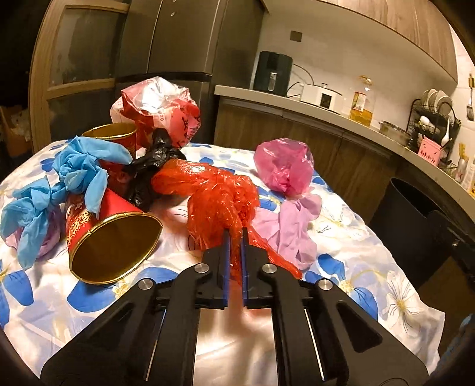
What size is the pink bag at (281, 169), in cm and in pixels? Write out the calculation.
Real size ≈ 8.7 cm
Opposite edges: (276, 191), (290, 138)
Size in pixels = √((290 - 276)² + (191 - 138)²) = 55 px
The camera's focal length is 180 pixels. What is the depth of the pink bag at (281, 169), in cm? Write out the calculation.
Depth = focal length × real size / size in pixels = 180 × 8.7 / 55 = 28.5 cm
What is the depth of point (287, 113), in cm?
73.5
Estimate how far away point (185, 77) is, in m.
0.68
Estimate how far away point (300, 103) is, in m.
0.68
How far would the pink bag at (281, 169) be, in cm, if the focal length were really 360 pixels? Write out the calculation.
Depth = focal length × real size / size in pixels = 360 × 8.7 / 55 = 56.9 cm
